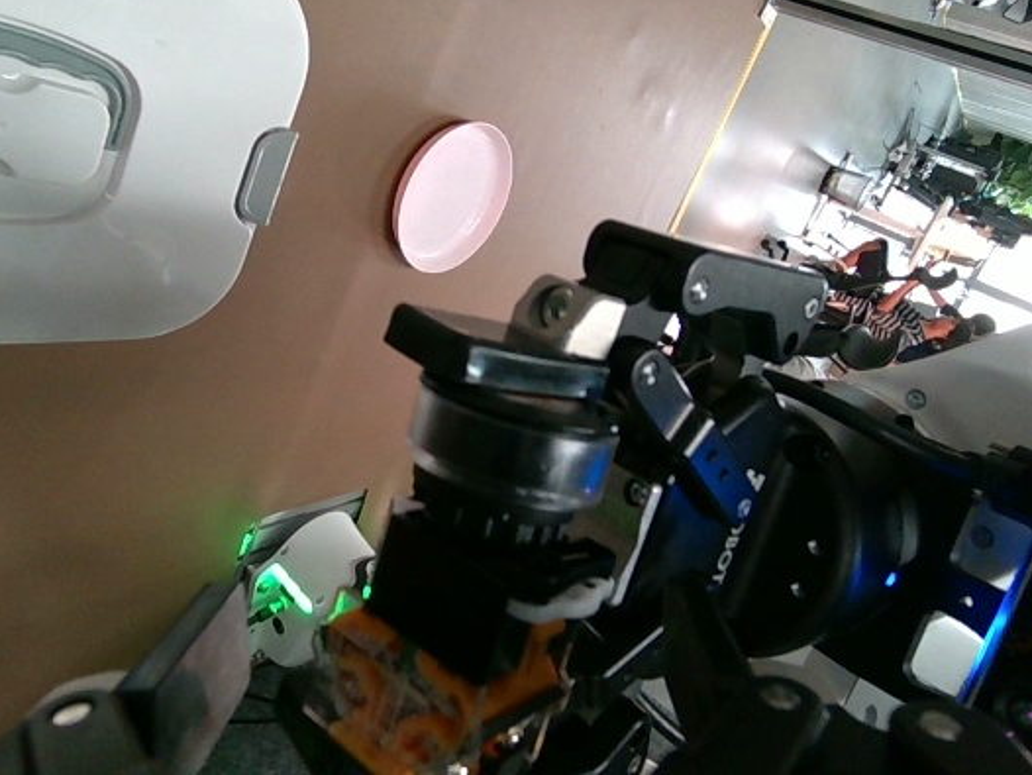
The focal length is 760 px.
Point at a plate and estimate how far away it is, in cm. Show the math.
Pixel: (458, 177)
Edges: (422, 269), (480, 123)
Apparent size = √((480 − 422)² + (269 − 123)²) = 157 px
True size ≈ 18.2 cm
Distance = focal length × true size / apparent size = 760 × 18.2 / 157 = 88.1 cm
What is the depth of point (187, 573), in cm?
85.4
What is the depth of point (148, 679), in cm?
11.6
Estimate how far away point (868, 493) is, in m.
0.215
